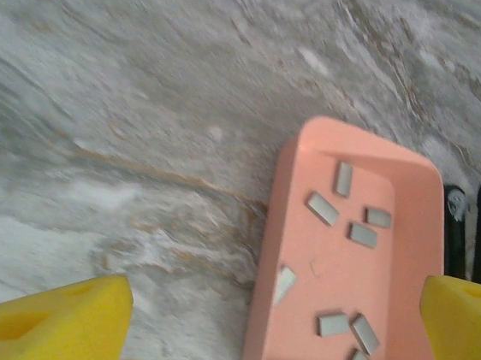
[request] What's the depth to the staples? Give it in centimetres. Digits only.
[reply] 26.2
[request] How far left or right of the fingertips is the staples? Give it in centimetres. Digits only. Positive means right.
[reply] 6.9
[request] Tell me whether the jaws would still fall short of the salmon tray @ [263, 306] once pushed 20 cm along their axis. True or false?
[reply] false
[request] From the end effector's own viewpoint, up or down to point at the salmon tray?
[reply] down
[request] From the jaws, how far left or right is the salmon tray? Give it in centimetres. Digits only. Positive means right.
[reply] -0.7
